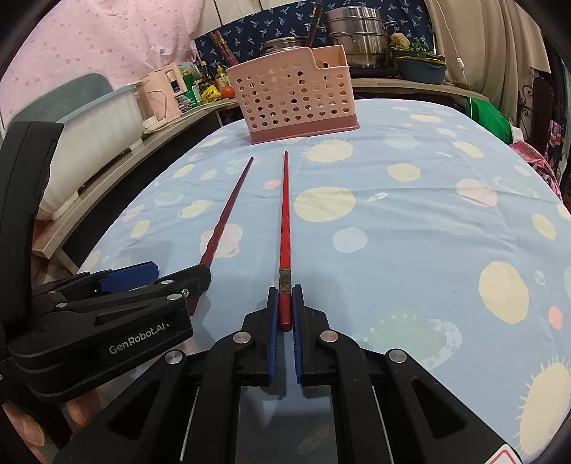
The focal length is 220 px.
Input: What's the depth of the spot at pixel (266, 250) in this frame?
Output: 6.5 inches
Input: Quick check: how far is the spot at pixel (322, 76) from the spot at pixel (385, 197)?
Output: 8.7 inches
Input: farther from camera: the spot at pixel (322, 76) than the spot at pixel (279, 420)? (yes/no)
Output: yes
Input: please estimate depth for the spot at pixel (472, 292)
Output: 3.8 inches
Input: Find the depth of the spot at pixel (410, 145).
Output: 9.2 inches
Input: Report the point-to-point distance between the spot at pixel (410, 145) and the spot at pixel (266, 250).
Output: 9.0 inches
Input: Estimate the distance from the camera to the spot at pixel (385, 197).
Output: 6.9 inches
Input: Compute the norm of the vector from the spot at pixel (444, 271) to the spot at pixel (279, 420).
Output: 5.0 inches
